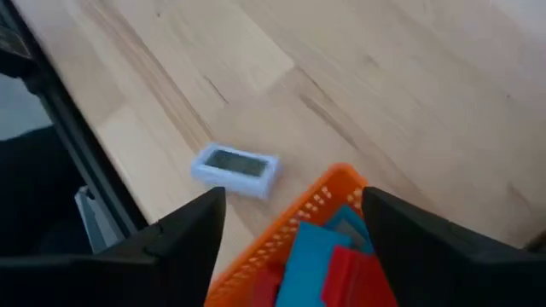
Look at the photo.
Could you tell me how far to the left or right the orange bin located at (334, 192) is from the fingers? Answer in mm. Tell me briefly.

From here, 31 millimetres right.

Distance from the jaw tips to the orange bin along the approach axis? Answer in mm. Tell me briefly.

It's 65 millimetres.

